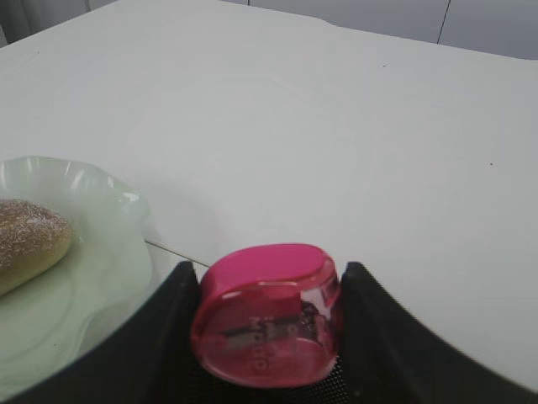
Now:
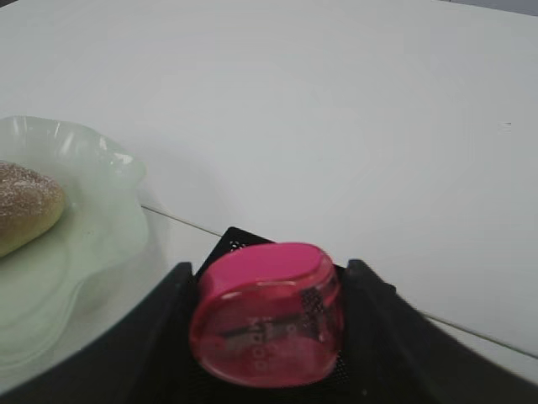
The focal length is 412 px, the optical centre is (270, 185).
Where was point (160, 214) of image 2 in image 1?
[162, 249]
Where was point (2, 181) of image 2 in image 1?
[16, 218]
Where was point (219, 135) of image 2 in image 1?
[220, 172]
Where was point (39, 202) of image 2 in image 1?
[50, 238]
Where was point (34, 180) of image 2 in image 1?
[44, 217]
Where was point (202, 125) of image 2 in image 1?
[204, 163]
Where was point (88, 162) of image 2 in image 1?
[96, 200]
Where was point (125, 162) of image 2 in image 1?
[132, 200]
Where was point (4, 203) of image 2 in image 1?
[18, 239]
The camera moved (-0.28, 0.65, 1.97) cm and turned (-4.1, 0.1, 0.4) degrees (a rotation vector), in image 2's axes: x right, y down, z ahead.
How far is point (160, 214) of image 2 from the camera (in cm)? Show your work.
Match in image 1: (162, 249)
Lens distortion: small
Corrected for the turn = (162, 249) rotated by (4.1, -0.1, -0.4) degrees = (163, 220)
Parallax in y = 220 - 214 = 6 px, too small to triangulate
Depth ≈ 33.5 cm
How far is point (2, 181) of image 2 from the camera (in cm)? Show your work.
Match in image 1: (16, 218)
Lens distortion: small
Corrected for the turn = (16, 218) rotated by (4.1, -0.1, -0.4) degrees = (16, 190)
Parallax in x = 16 - 2 = 14 px
Pixels from centre = 16 - 270 = -254 px
Depth = (focal length * move right - pixels from centre * move ahead) / parallax = (412 * (-0.28) - (-254) * 1.97) / 14 = (-115.36 - (-500.38)) / 14 = 385.02 / 14 = 27.5 cm
